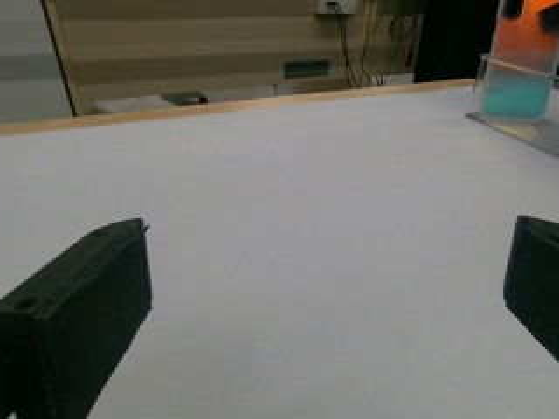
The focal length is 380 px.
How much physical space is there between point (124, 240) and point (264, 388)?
115mm

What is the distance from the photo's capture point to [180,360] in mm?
177

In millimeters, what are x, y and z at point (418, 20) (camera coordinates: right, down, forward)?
(617, -842, 1661)

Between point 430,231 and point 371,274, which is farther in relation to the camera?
point 430,231

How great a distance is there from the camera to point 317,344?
186 millimetres

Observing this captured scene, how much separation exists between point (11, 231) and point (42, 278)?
0.755 feet

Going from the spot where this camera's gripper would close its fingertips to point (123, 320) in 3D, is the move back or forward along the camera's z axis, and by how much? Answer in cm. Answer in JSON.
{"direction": "back", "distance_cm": 3.3}

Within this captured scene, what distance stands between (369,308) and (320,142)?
221 mm

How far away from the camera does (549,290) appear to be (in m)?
0.08

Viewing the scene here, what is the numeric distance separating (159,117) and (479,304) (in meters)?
0.42

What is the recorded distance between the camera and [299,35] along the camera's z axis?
149.8cm

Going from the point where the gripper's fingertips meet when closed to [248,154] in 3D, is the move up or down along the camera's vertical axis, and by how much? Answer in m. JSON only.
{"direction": "up", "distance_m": 0.060}

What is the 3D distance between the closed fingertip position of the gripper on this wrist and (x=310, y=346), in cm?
9.4

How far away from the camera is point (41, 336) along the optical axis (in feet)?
0.19

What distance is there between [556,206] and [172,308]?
30.2 cm

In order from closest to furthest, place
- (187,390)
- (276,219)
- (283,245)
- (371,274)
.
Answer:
(187,390) < (371,274) < (283,245) < (276,219)

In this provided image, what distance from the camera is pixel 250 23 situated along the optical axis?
1401 mm

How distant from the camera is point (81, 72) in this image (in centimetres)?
127.4

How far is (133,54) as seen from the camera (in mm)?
1306

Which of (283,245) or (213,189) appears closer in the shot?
(283,245)

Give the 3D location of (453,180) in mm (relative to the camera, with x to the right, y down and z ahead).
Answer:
(153, -25, 330)

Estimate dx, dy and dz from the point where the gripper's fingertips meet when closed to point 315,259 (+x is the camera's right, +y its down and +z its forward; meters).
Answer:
(0.011, 0.024, 0.126)

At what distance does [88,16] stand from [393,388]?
140.0 centimetres

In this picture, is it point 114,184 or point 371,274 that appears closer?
point 371,274

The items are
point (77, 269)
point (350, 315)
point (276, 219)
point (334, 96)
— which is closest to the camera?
point (77, 269)

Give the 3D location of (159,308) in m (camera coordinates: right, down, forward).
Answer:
(-0.064, 0.053, 0.203)

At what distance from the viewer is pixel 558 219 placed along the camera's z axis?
284 mm
